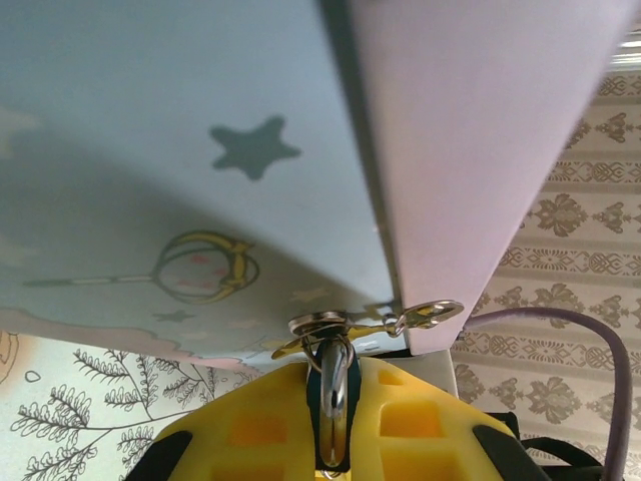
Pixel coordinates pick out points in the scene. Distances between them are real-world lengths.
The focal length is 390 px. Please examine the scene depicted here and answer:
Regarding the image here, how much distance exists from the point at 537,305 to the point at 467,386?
168 millimetres

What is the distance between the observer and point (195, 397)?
7.10 inches

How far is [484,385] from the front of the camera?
60.8 centimetres

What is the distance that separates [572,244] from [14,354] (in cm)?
68.3

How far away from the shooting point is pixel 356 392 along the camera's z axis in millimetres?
77

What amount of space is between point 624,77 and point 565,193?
20.3cm

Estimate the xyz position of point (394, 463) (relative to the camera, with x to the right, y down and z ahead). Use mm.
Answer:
(10, 33, 58)

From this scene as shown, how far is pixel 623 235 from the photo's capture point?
1.910 ft

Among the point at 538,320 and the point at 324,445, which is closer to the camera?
the point at 324,445

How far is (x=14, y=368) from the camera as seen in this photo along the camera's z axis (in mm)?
99

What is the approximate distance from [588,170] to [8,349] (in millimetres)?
721

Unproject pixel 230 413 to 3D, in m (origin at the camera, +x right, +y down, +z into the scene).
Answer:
(-0.017, 0.031, 0.070)

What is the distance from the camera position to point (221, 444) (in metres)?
0.061

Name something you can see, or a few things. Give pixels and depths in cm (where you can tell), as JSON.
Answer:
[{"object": "padlock", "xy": [318, 407], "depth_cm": 7.4}, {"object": "metal ring", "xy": [318, 324]}, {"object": "small clasp", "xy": [431, 315]}]

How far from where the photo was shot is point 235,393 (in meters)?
0.077

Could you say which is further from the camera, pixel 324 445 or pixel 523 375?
pixel 523 375

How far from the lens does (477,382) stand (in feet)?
2.006

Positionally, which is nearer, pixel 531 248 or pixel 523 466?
pixel 523 466
